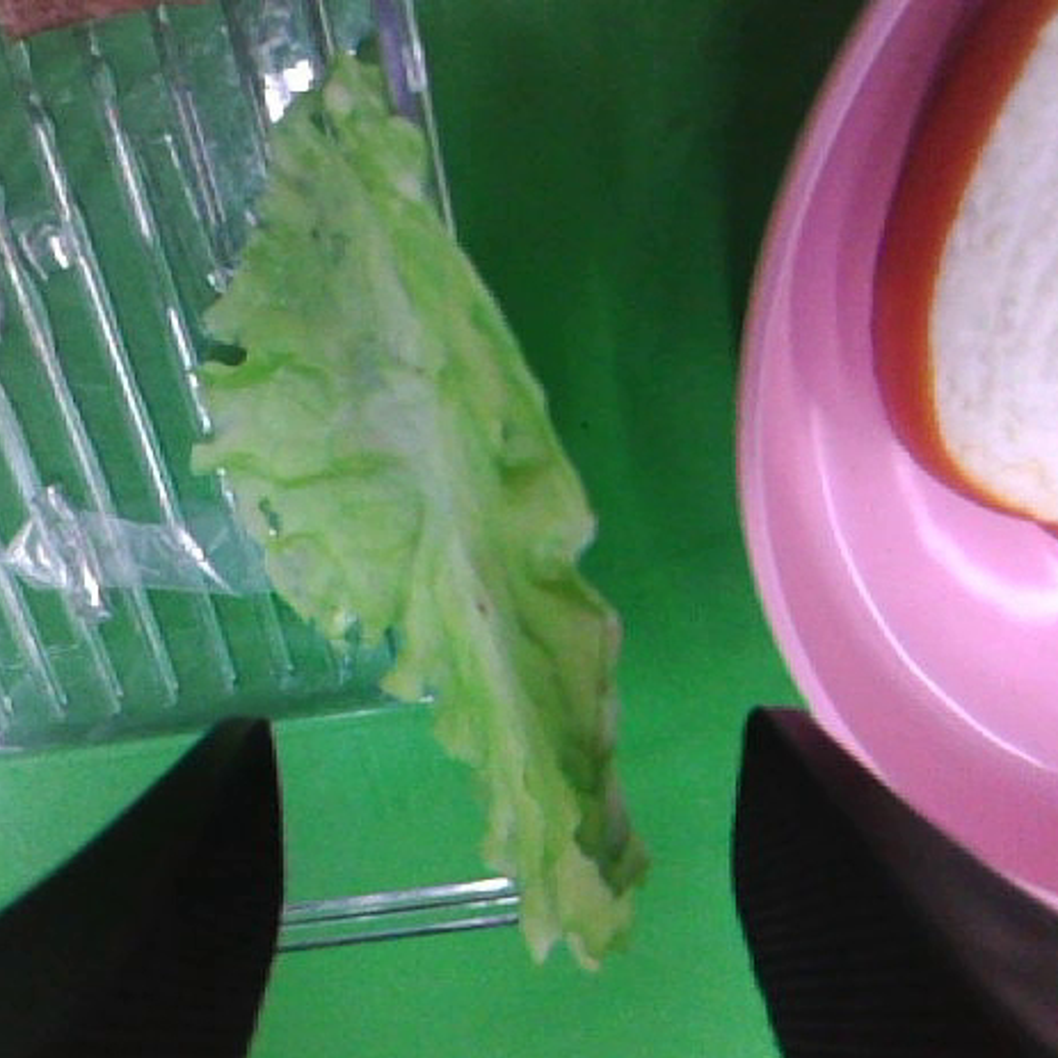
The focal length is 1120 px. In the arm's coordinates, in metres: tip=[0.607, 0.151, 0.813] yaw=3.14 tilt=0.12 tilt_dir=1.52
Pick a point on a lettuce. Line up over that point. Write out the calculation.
Lettuce: pixel (405, 506)
Where the gripper would land: (499, 469)
Gap right in the picture ~ -0.015 m
Gap up in the picture ~ -0.002 m
Picture right, in the arm's axes = (cos(yaw), sin(yaw)) = (cos(3.14), sin(3.14)) = (-1.000, 0.002)
Picture up, in the arm's axes = (-sin(yaw), cos(yaw)) = (-0.002, -1.000)
Move = gap right * picture right + gap up * picture up = -0.015 * (-1.000, 0.002) + (-0.002) * (-0.002, -1.000) = (0.015, 0.002) m
New position = tip + move = (0.607, 0.151) + (0.015, 0.002) = (0.622, 0.153) m
Length of the move = sqrt(0.015**2 + 0.002**2) = 0.015 m
Already lined up (within 0.02 m)? 0.015 < 0.02, so yes
